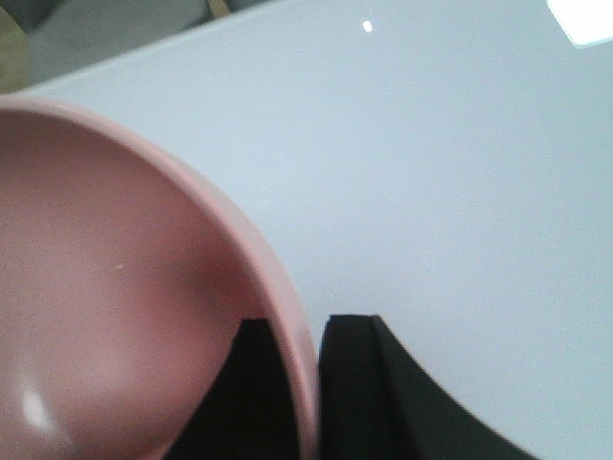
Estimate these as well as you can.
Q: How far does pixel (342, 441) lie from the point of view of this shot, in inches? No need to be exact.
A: 3 inches
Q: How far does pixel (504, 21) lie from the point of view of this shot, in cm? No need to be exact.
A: 42 centimetres
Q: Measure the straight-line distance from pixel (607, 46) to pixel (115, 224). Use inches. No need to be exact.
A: 16 inches
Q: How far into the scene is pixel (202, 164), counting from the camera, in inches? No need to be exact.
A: 18 inches
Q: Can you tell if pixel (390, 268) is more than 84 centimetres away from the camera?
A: no
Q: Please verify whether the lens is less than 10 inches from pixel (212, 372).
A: yes
